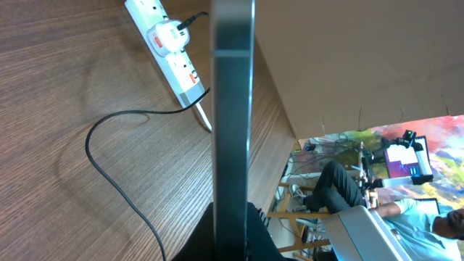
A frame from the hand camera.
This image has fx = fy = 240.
Before I do anything, I need to know how wide the white plug seen at <168, 39> is. (Unit: cm) A rough figure will do.
Answer:
5 cm
